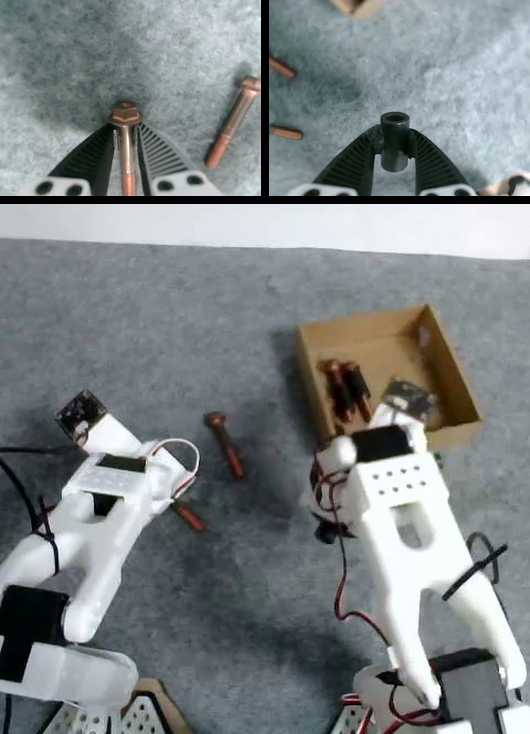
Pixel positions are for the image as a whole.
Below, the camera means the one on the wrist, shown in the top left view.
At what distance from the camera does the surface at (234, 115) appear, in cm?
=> Somewhere near 14.1 cm.
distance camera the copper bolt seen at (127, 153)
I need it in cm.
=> About 11.7 cm from the camera.
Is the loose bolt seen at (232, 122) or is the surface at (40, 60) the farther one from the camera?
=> The loose bolt seen at (232, 122) lies farther out.
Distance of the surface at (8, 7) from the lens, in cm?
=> About 9.6 cm from the camera.
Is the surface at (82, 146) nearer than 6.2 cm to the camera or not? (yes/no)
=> No.
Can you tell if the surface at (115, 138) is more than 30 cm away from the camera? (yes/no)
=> No.
